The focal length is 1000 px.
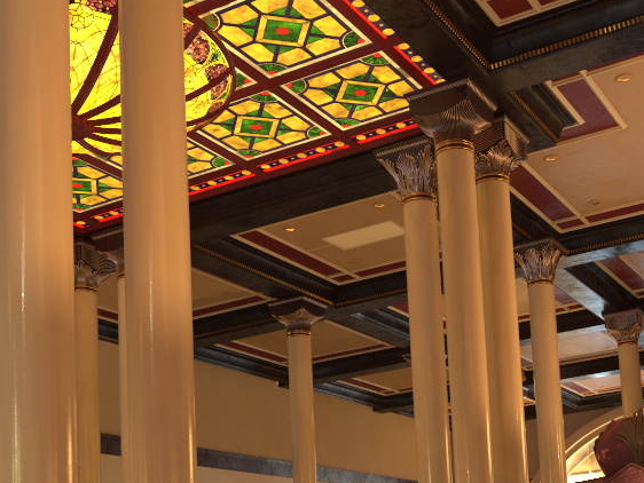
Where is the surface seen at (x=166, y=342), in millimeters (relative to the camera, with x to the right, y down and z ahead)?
(-823, 547, 5546)

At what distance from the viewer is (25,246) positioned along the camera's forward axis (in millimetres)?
4985

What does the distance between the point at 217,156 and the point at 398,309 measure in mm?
6375

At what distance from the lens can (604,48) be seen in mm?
9117

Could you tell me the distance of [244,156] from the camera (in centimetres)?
1169

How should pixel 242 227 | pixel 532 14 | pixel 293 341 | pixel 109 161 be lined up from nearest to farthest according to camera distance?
1. pixel 532 14
2. pixel 109 161
3. pixel 242 227
4. pixel 293 341

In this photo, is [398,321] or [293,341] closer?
[293,341]

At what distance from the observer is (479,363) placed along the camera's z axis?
8.88m

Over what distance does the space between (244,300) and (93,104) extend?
7.40 meters

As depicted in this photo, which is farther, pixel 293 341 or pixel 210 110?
pixel 293 341

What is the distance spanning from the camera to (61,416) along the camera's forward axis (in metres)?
4.77

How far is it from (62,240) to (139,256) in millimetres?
678

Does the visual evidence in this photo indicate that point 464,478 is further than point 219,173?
No

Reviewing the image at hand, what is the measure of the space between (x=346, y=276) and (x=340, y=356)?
15.8 feet

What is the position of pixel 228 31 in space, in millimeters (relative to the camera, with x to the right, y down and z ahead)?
(-783, -1720, 9454)

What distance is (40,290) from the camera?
493 centimetres

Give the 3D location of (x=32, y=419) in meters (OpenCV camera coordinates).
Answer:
(-1.30, 0.81, 4.70)

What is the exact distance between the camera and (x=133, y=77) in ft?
19.9

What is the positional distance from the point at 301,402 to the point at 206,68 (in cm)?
663

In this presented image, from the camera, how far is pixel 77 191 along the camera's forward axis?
12.5 m

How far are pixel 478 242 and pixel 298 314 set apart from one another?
6.35 metres

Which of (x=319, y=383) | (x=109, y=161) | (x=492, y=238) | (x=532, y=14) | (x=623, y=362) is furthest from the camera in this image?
(x=319, y=383)

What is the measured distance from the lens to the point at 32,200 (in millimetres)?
5070
